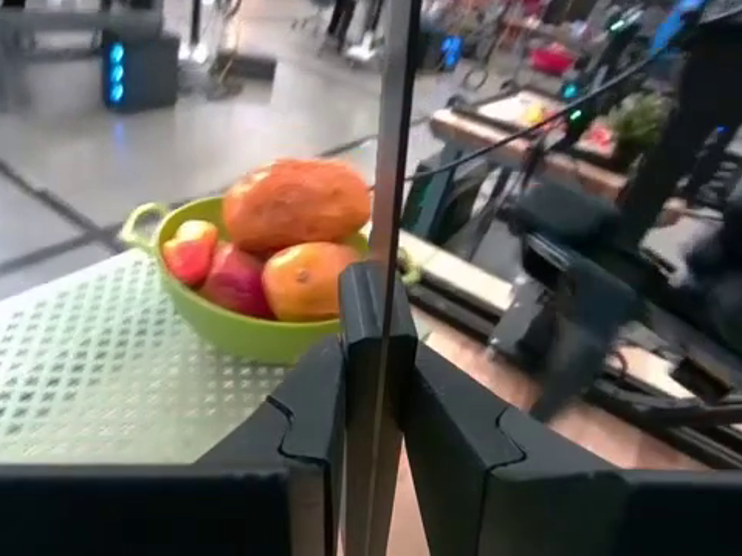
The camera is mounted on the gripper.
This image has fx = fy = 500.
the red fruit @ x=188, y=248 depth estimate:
0.31m.
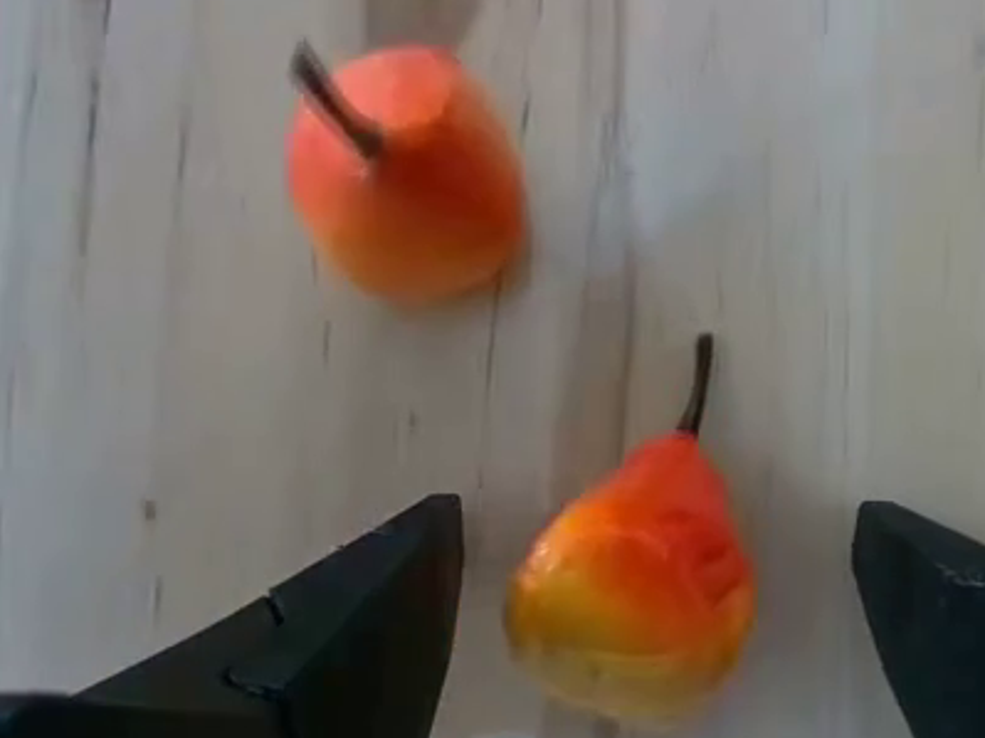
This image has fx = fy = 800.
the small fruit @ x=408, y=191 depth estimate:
0.09m.
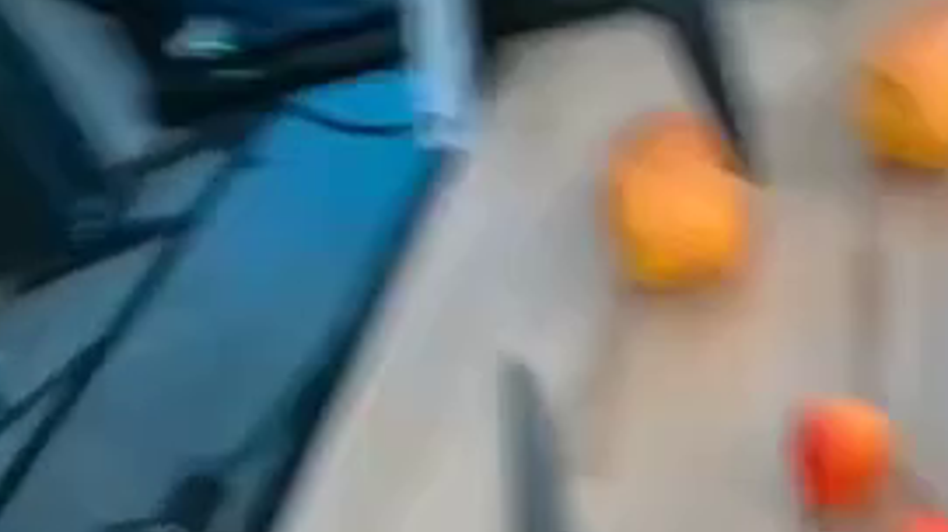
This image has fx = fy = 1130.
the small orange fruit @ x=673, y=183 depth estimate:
0.43m.
